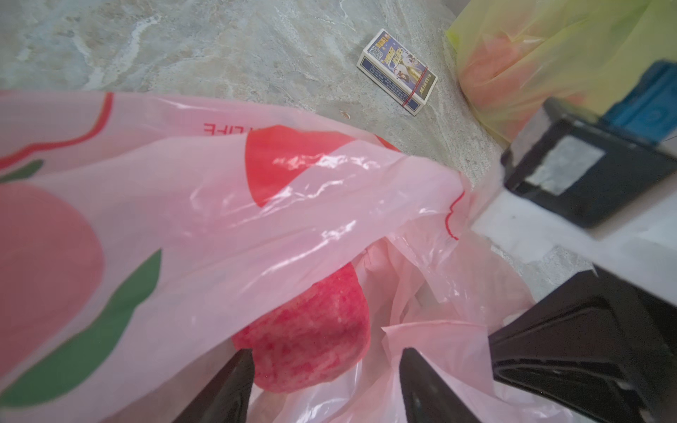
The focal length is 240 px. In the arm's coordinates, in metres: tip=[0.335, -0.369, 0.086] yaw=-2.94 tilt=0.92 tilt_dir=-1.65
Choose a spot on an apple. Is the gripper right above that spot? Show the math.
Apple: pixel (311, 340)
Where the gripper would land: (307, 347)
Error right in the image ≈ 0.002 m
Error up in the image ≈ 0.003 m
Image right, in the arm's axes = (cos(yaw), sin(yaw)) = (cos(-2.94), sin(-2.94)) = (-0.980, -0.200)
Image up, in the arm's axes = (-sin(yaw), cos(yaw)) = (0.200, -0.980)
Move = error right × image right + error up × image up = 0.002 × (-0.980, -0.200) + 0.003 × (0.200, -0.980) = (-0.001, -0.003) m
Target = tip + move = (0.335, -0.369) + (-0.001, -0.003) = (0.334, -0.372) m
Distance to move = √((-0.001)² + (-0.003)²) = 0.003 m
Lined up (within 0.02 m)? 0.003 < 0.02, so yes
